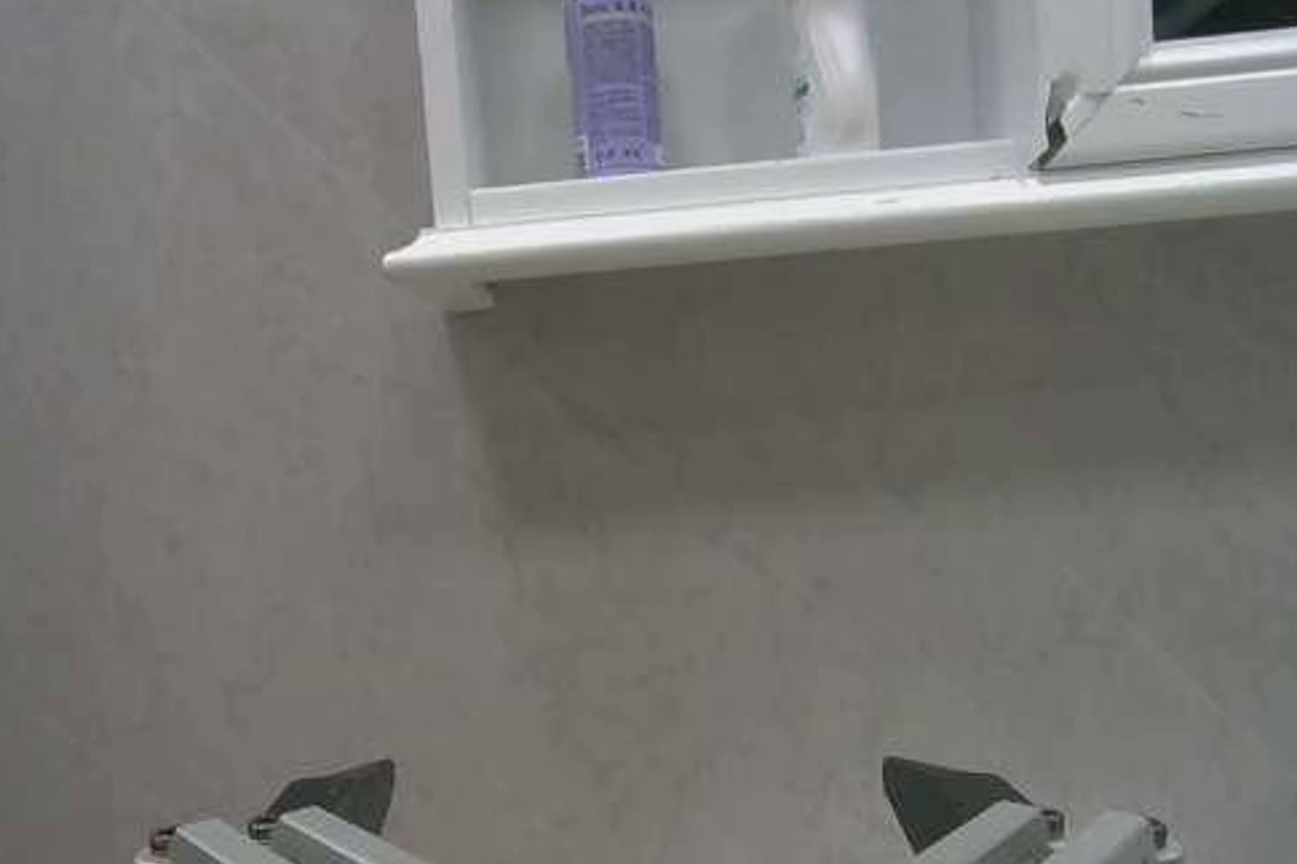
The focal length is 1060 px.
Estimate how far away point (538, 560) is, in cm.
61.3
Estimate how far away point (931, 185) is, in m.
0.481
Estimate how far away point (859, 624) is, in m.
0.599
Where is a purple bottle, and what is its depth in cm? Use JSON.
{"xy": [611, 17], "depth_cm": 50.6}
